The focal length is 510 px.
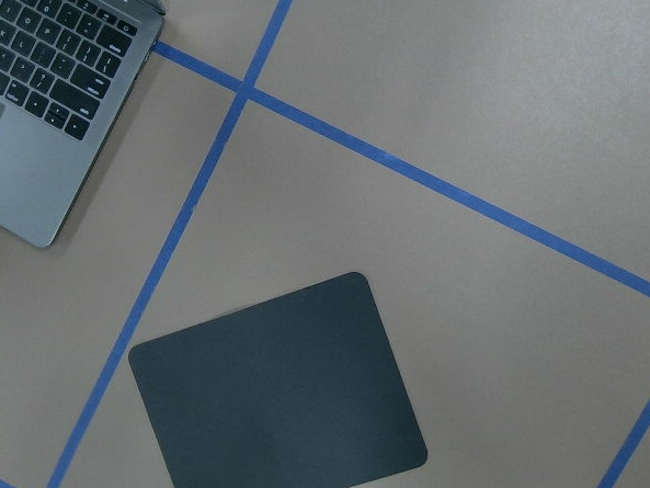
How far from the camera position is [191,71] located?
1.331 ft

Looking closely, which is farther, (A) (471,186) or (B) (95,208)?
(B) (95,208)

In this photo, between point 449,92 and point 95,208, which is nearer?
point 449,92

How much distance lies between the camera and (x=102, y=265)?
420 mm

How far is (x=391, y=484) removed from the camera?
40.6cm

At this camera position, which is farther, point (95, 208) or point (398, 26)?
point (95, 208)

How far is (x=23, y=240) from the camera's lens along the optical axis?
1.393 ft

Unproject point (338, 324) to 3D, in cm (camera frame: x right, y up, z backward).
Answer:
(1.1, -6.4, -40.3)

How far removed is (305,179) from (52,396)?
283 mm

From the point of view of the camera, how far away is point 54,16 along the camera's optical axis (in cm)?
40.6

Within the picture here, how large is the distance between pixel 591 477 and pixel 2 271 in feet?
1.664

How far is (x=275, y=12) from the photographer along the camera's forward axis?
1.303 ft

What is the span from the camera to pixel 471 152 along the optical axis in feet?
1.274

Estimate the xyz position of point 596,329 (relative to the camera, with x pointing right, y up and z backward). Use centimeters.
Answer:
(20.8, -6.6, -38.6)

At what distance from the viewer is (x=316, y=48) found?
395 mm

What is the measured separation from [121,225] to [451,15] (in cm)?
30.9

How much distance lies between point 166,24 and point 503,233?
1.029 feet

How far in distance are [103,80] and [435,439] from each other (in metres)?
0.389

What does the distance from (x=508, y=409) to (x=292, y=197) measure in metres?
0.238

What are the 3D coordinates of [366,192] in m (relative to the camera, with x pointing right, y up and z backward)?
(0.033, 0.040, -0.397)

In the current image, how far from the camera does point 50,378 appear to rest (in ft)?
1.406
